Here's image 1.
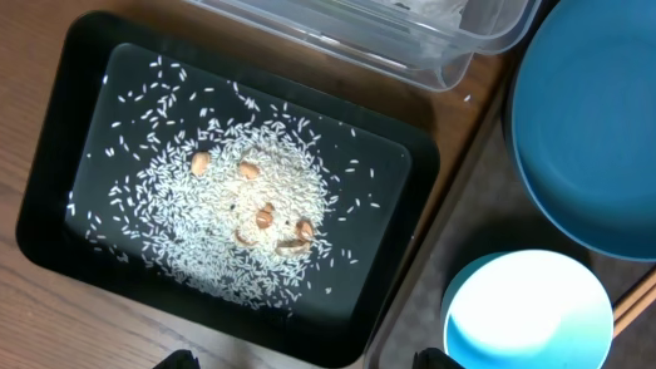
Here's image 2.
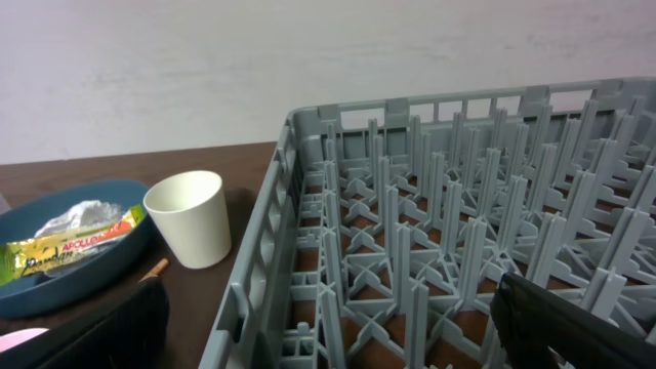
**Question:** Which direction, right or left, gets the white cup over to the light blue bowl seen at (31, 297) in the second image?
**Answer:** left

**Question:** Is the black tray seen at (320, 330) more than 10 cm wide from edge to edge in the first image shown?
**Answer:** yes

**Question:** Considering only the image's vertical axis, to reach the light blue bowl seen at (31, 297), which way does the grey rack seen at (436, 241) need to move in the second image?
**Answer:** down

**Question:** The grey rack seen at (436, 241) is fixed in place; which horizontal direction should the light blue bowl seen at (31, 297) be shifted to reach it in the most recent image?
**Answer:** right

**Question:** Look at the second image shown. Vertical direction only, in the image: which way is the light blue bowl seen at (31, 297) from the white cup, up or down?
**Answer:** down

